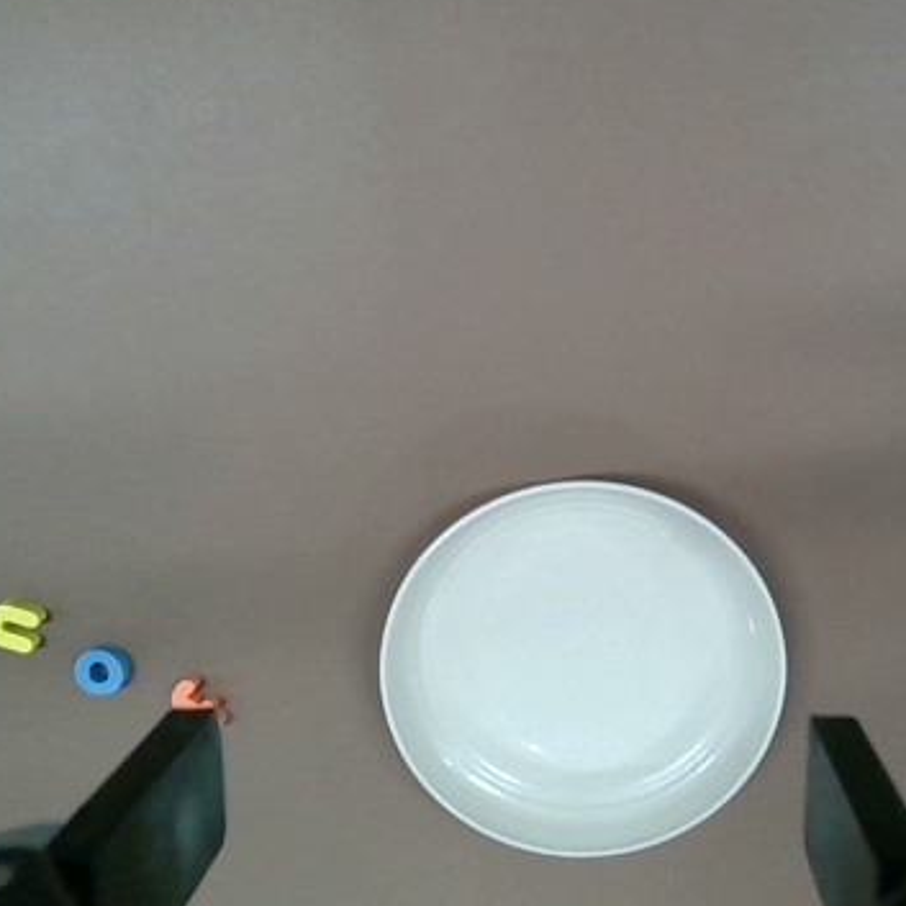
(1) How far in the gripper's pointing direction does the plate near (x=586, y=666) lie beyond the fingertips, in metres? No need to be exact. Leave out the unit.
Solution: 0.33
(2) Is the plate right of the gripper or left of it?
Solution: right
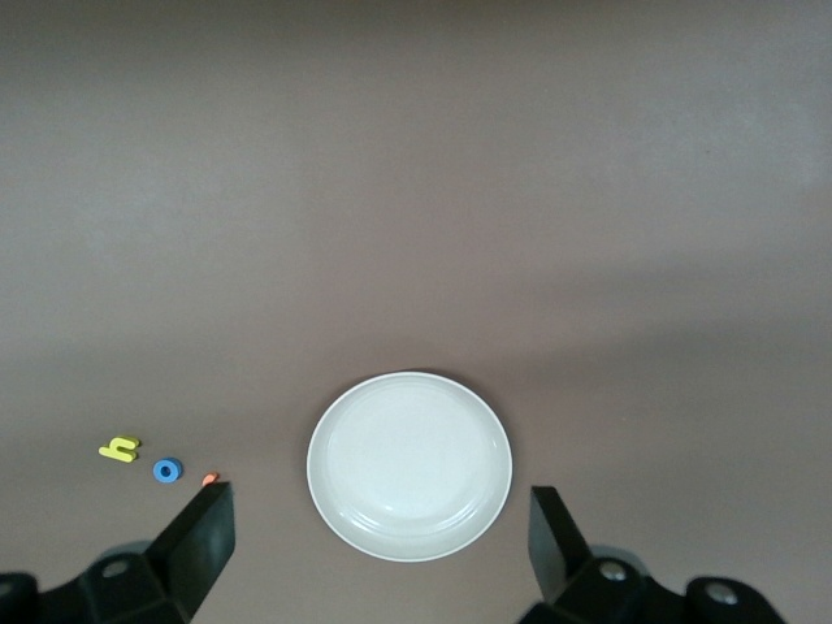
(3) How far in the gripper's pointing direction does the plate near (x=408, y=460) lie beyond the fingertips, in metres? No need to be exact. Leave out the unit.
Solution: 0.33
